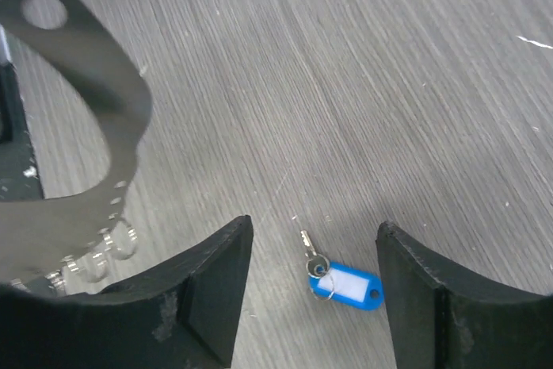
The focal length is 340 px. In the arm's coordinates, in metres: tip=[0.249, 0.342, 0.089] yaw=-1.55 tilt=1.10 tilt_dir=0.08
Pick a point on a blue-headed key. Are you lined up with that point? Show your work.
Blue-headed key: at (350, 286)
Spot straight below the gripper: (327, 240)
Offset right in the picture ≈ 0.014 m
Offset up in the picture ≈ -0.029 m
Picture right, in the arm's axes = (cos(yaw), sin(yaw)) = (cos(-1.55), sin(-1.55)) = (0.021, -1.000)
Picture up, in the arm's axes = (-sin(yaw), cos(yaw)) = (1.000, 0.021)
Move = offset right × picture right + offset up × picture up = 0.014 × (0.021, -1.000) + (-0.029) × (1.000, 0.021) = (-0.029, -0.015) m
Target = tip + move = (0.249, 0.342) + (-0.029, -0.015) = (0.220, 0.327) m
Length of the move = √((-0.029)² + (-0.015)²) = 0.033 m
Lined up (within 0.02 m)? 0.033 ≥ 0.02, so no
